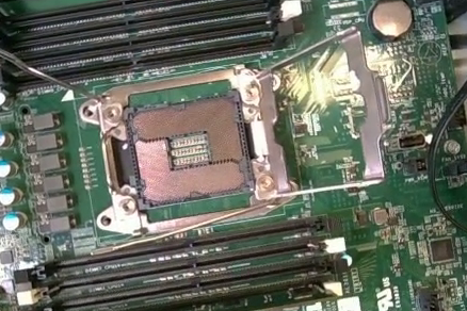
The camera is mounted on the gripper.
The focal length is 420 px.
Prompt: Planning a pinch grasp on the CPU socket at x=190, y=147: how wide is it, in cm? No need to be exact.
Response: Just about 6 cm.

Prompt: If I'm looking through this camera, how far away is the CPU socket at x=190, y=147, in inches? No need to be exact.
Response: Its depth is about 8 in.

